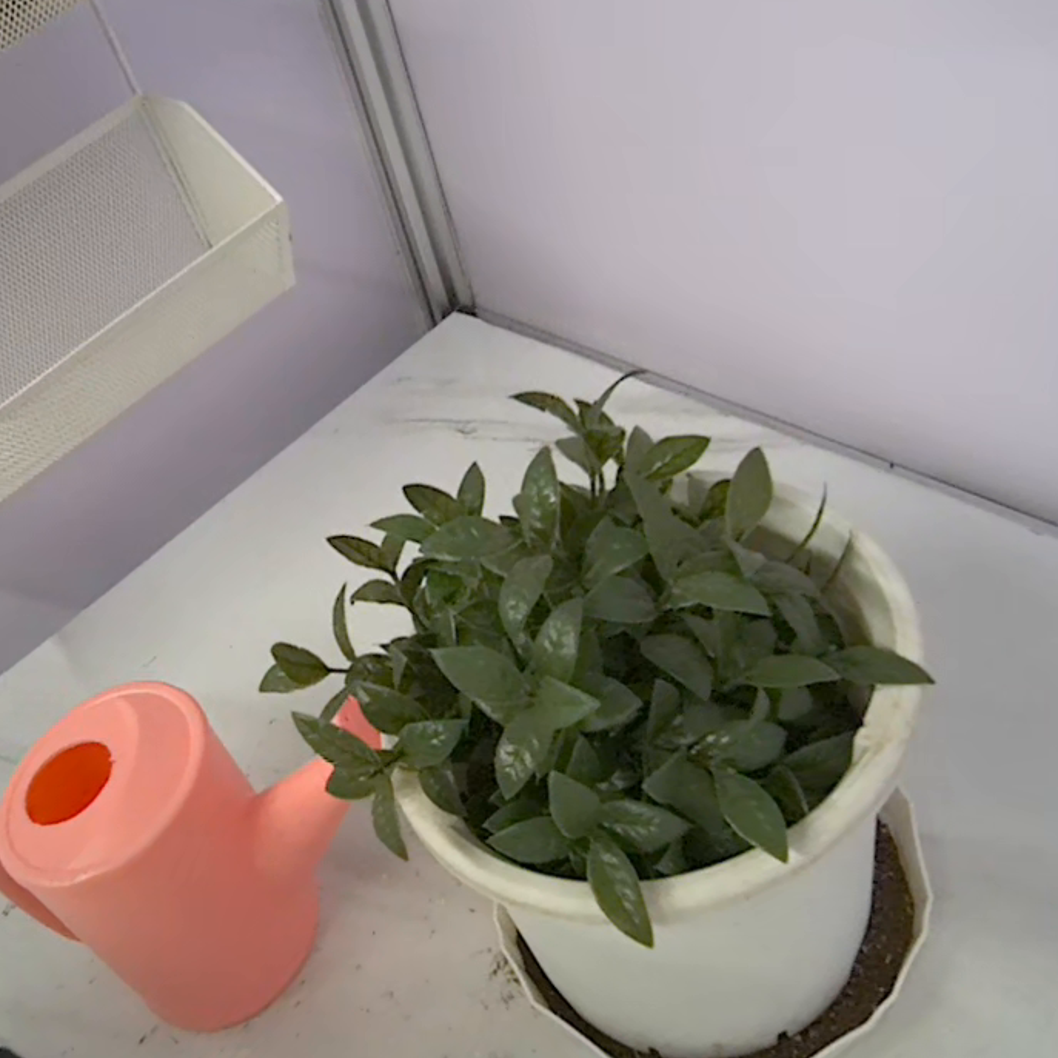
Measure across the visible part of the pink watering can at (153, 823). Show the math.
Physical size: about 14.3 cm
Opposite edges: (42, 739), (313, 943)
Apparent size = sqrt((313 - 42)^2 + (943 - 739)^2) = 339 px
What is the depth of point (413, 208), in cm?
77.1
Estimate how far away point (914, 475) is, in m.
0.543
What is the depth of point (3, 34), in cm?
47.8
